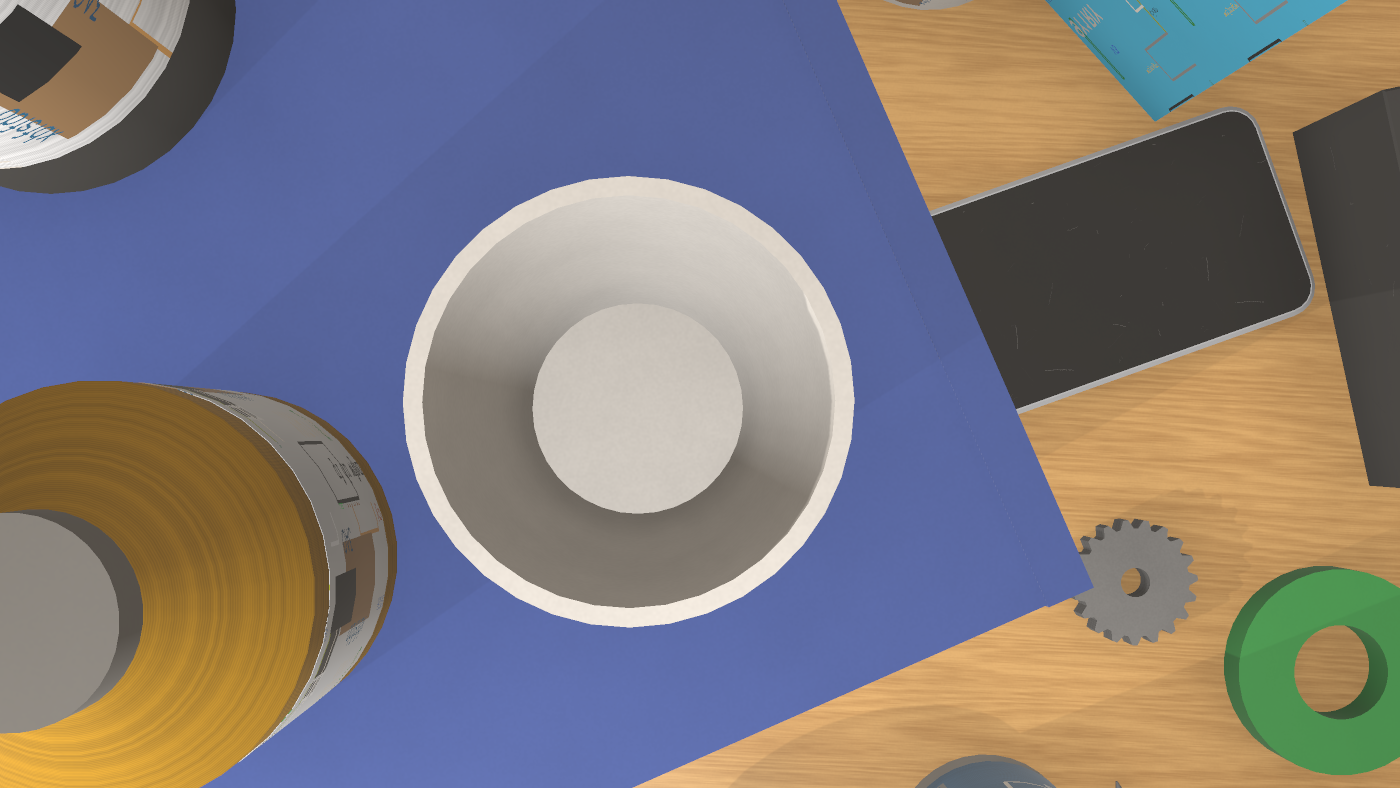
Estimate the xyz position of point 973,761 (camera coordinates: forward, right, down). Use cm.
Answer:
(71.2, 9.3, 12.6)

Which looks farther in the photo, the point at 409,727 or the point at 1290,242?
the point at 1290,242

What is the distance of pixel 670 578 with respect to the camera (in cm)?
34.5

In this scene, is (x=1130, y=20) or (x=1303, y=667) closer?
(x=1130, y=20)

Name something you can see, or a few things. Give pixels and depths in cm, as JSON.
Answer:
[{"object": "cup", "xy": [628, 401], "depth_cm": 42.7}, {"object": "phone", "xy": [1128, 256], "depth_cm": 71.9}]

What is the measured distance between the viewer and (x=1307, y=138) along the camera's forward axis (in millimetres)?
714

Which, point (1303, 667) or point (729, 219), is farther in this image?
point (1303, 667)

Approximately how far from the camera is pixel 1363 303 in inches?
27.31

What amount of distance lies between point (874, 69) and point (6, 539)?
1.604ft

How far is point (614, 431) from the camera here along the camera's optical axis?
1.399 ft

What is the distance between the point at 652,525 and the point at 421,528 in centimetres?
5.3

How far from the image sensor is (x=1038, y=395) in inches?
28.27

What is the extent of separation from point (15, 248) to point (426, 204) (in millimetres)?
85

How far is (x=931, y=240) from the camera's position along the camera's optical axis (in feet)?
1.417

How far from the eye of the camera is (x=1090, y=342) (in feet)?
2.358

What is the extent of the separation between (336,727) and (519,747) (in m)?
0.038

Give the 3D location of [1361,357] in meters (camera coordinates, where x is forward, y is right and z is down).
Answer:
(0.707, 0.224, -0.012)

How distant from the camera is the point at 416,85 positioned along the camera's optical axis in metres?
0.431
